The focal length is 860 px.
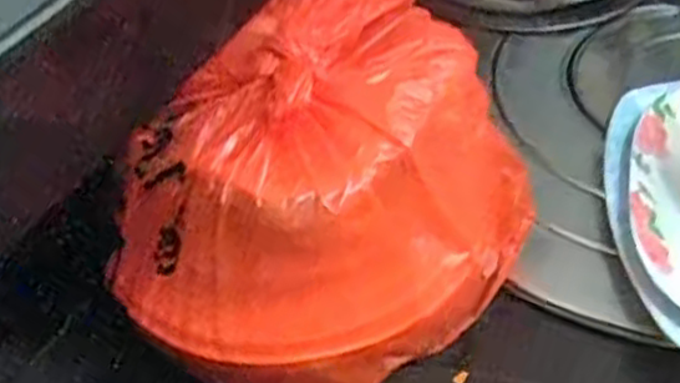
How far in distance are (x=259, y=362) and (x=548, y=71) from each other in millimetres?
399

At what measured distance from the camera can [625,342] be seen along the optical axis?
1.817ft

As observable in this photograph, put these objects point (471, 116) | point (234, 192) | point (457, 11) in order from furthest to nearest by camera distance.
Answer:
1. point (457, 11)
2. point (471, 116)
3. point (234, 192)

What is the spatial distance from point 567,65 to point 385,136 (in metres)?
0.336

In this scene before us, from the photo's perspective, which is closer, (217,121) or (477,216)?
(217,121)

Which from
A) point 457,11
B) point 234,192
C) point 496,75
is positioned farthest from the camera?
point 457,11

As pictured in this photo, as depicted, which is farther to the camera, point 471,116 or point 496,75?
point 496,75

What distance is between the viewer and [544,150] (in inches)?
27.33

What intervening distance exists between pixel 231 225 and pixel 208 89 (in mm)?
88

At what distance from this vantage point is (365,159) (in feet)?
1.549

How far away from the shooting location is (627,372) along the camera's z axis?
1.796ft

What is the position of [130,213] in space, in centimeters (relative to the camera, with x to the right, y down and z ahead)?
(-12.3, 1.3, 52.2)

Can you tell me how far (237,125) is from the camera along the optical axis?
1.602 feet

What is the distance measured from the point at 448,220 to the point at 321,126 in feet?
0.323

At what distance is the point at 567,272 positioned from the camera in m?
0.584

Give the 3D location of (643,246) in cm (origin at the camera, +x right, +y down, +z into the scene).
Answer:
(20.2, 3.6, 56.1)

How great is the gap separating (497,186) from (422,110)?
0.323 ft

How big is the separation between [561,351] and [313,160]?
0.730 ft

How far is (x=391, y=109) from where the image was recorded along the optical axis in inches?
19.41

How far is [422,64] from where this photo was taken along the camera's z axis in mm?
523

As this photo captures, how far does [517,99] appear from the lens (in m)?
0.729

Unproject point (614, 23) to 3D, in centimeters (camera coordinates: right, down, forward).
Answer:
(25.1, -15.4, 77.1)
